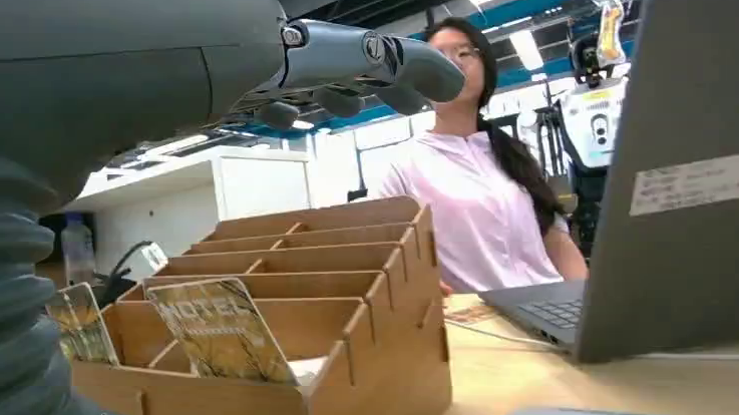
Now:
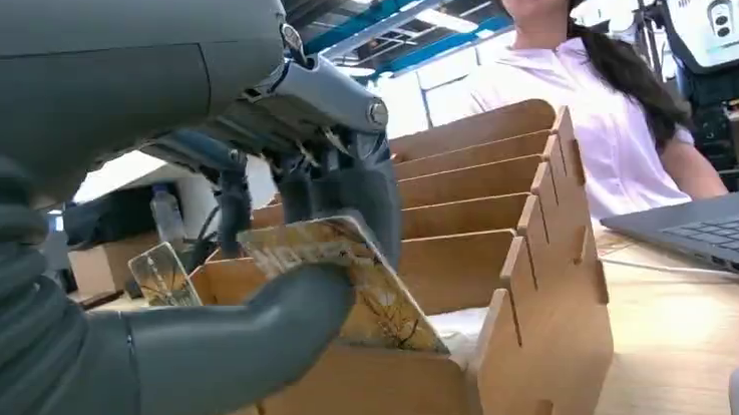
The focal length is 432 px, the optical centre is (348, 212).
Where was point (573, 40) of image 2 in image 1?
[480, 132]
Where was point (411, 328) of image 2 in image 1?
[274, 365]
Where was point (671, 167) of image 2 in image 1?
[549, 250]
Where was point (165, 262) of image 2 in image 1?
[81, 299]
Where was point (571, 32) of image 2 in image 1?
[480, 125]
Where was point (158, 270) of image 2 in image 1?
[73, 306]
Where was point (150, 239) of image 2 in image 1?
[57, 268]
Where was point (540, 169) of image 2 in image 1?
[394, 254]
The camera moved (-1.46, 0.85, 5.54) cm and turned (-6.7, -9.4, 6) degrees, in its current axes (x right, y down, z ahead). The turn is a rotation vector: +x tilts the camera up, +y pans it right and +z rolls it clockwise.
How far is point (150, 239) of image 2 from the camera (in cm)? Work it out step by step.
Match in image 1: (57, 268)
Lens distortion: small
Without the rotation = (57, 268) rotated by (6.7, 9.4, -6) degrees = (157, 238)
Parallax in x = 157 − 150 = 7 px, too small to triangulate
Depth ≈ 118.1 cm
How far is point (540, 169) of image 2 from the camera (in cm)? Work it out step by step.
Match in image 1: (394, 254)
Lens distortion: small
Without the rotation = (394, 254) rotated by (6.7, 9.4, -6) degrees = (469, 195)
Parallax in x = 469 − 540 = -71 px
Pixels from centre = 469 − 348 = 121 px
Depth = (focal length × move right − pixels from centre × move ahead) ÷ parallax = (432 × (-1.46) − 121 × 5.54) ÷ (-71) = (-630.72 − 670.34) ÷ (-71) = -1301.06 ÷ (-71) = 18.3 cm
